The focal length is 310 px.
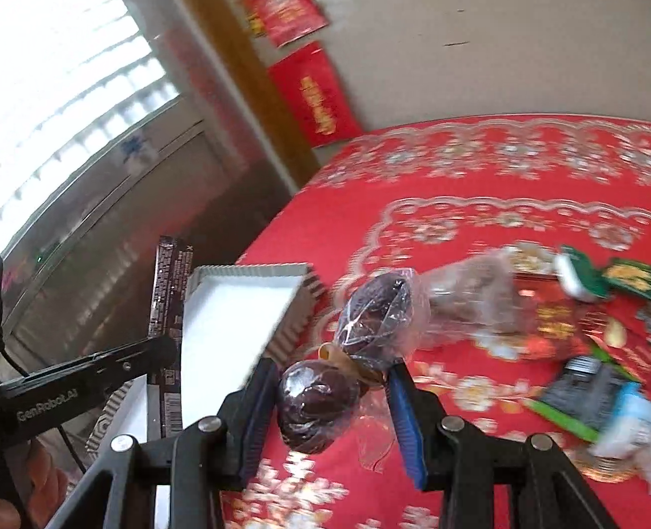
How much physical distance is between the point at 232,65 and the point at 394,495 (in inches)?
32.82

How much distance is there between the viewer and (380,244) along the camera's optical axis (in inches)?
13.86

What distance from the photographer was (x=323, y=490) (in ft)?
0.58

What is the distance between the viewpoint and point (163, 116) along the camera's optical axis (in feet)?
1.79

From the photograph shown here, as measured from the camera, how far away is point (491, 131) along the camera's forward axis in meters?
0.45

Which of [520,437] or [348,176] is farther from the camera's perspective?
[348,176]

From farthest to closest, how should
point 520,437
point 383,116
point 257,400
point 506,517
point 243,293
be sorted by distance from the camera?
point 383,116 > point 243,293 > point 520,437 > point 506,517 > point 257,400

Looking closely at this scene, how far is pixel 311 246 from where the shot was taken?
0.41 m

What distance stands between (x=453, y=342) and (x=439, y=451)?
6.71 inches

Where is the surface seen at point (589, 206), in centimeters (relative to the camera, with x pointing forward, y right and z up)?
(24.1, 28.9, 7.0)

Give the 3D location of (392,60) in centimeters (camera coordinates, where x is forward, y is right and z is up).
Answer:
(52.6, 13.6, 42.5)

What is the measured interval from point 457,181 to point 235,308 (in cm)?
33.9

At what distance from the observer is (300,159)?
2.635ft

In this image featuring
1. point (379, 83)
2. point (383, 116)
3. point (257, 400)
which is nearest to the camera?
point (257, 400)

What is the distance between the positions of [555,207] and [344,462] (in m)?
0.33

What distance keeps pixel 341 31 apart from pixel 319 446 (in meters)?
0.71

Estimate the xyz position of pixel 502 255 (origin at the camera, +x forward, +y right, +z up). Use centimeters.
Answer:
(26.0, 16.9, 1.1)

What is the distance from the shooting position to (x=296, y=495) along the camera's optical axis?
0.591 feet

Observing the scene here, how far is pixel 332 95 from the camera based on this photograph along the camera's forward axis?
64.7 centimetres

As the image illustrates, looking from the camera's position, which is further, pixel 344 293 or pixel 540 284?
pixel 344 293

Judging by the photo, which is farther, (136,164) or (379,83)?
(379,83)

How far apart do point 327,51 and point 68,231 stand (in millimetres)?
649

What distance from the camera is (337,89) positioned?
630mm
